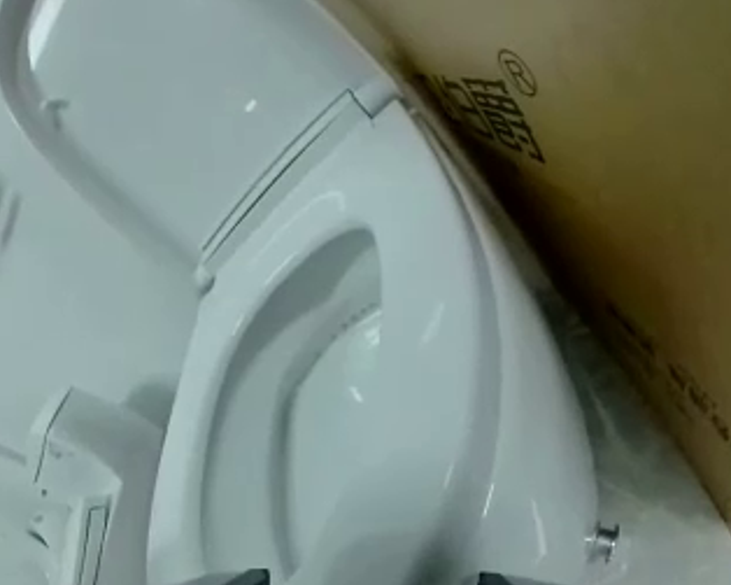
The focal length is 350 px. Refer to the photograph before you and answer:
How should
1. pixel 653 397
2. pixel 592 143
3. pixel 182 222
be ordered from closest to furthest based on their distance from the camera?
1. pixel 592 143
2. pixel 653 397
3. pixel 182 222

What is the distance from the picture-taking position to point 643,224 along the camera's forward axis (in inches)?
7.29

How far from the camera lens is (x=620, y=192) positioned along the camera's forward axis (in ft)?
0.62

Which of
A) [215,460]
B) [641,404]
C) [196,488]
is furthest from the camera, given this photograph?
[641,404]

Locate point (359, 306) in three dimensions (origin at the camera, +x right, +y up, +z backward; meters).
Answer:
(-0.007, -0.017, -0.442)

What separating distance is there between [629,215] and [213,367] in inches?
15.30

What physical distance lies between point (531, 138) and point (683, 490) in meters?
0.44

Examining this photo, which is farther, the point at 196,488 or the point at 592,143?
the point at 196,488

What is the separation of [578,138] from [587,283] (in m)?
0.24

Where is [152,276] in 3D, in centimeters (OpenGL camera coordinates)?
(-53.6, 6.5, -84.5)

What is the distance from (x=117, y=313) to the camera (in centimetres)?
87.6

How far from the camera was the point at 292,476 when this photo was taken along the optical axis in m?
0.37

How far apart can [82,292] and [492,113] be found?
100.9 centimetres

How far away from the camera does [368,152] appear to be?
1.167 feet

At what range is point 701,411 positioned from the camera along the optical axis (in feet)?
0.75

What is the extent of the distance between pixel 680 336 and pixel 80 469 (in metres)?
1.21

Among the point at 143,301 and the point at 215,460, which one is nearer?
the point at 215,460

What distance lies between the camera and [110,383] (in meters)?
0.99

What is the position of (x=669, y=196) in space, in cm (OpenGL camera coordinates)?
(14.4, 5.6, -14.4)

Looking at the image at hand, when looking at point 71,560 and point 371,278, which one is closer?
point 371,278

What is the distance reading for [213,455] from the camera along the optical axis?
310 mm

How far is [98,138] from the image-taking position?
1.488ft

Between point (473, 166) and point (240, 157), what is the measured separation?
0.30 metres
